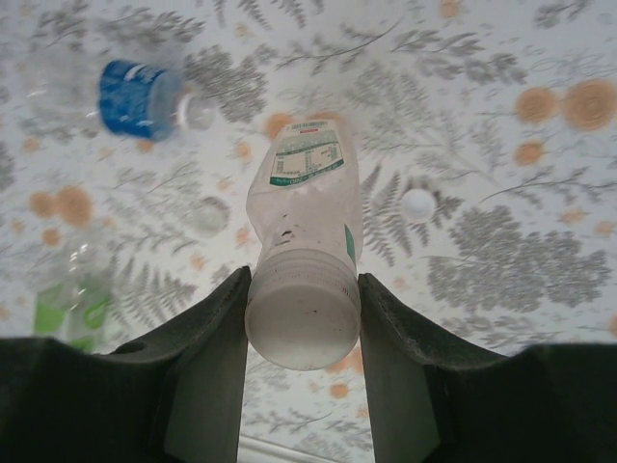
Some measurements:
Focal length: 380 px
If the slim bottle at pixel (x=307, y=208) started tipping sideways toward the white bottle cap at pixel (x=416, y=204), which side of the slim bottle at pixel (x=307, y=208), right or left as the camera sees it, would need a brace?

Right

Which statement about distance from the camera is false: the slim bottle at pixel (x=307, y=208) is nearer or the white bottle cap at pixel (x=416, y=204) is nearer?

The white bottle cap is nearer

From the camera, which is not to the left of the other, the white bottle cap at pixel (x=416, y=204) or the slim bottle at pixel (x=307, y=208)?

The white bottle cap

